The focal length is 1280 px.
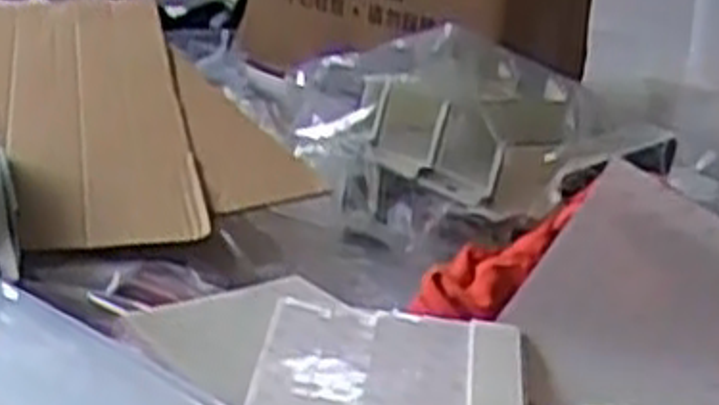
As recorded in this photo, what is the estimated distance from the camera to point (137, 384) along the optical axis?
0.673 meters

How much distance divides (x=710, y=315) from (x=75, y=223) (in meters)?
0.426

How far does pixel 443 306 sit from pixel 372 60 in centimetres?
26.2

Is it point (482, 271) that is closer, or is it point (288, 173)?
point (482, 271)

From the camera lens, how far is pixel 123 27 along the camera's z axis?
117.5 cm

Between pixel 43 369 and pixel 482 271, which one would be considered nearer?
pixel 43 369

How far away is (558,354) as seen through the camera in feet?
2.601

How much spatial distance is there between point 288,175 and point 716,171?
40.1 centimetres

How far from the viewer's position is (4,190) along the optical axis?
859 mm

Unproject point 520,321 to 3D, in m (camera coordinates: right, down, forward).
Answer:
(0.102, 0.075, 0.813)

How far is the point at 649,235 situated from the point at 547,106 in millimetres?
232

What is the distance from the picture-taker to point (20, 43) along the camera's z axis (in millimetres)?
1106

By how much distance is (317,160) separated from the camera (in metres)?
1.019

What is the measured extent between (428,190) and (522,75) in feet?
0.587

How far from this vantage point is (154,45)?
3.764 ft

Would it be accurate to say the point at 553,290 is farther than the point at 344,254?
No

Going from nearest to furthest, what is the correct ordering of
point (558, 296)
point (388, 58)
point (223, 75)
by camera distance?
point (558, 296) < point (388, 58) < point (223, 75)

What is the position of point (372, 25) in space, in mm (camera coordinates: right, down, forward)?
(14, -182, 1326)

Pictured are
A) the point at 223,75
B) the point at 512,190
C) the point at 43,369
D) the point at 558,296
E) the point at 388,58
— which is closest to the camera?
the point at 43,369

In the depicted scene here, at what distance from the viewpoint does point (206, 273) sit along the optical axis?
828 mm

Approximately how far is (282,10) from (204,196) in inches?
19.31

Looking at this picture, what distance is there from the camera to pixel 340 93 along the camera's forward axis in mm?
1057

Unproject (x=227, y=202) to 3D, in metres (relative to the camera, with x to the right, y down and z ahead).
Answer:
(-0.097, 0.000, 0.935)
